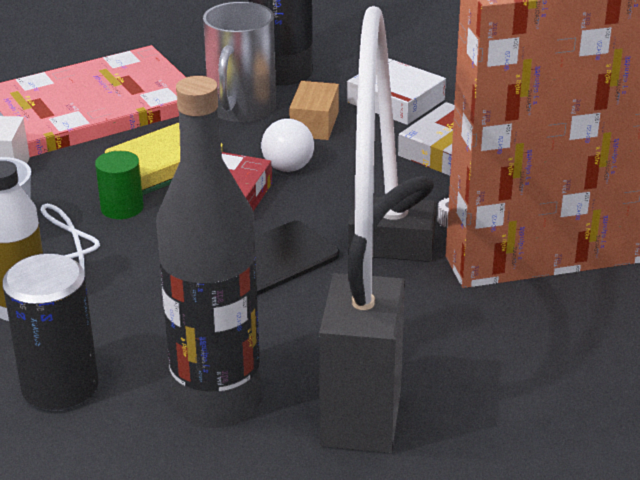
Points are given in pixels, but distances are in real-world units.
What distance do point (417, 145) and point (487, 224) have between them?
237 mm

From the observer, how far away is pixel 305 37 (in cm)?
159.0

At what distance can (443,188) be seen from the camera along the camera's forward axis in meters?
1.42

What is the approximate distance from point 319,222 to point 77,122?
1.068 ft

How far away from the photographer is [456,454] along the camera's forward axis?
1.08 metres

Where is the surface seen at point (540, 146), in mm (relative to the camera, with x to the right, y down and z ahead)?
(198, -84, 1197)

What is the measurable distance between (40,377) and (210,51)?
20.78 inches

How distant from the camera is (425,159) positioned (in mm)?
1448

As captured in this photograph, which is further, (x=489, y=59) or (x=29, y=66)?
(x=29, y=66)

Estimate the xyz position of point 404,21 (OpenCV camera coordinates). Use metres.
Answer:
(0.112, -0.288, 1.757)

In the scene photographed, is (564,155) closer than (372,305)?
No

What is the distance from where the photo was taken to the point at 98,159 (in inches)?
53.57

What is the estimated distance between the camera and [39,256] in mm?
1105

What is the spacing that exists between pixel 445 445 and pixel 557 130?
30.5 cm

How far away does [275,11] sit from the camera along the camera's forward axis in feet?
5.10

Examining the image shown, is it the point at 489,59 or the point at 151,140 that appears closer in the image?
the point at 489,59

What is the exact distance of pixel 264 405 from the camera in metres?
1.13

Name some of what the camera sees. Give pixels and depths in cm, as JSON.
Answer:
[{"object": "can", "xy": [51, 331], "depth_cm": 107.7}, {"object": "cylinder", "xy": [119, 184], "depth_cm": 134.7}]
